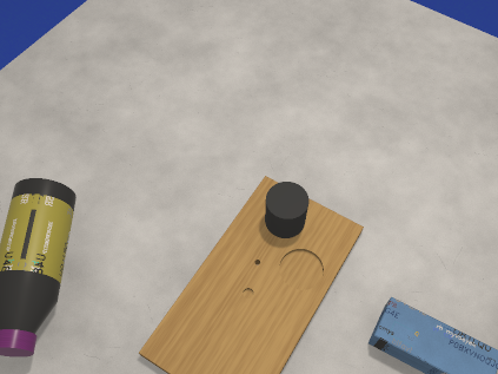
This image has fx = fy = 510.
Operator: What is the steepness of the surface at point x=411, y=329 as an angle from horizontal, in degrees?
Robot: 0 deg
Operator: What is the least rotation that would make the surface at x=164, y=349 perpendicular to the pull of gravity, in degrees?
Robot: 0 deg
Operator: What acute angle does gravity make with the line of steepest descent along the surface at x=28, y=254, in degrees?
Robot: 71 deg
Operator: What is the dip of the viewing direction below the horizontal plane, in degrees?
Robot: 59 deg
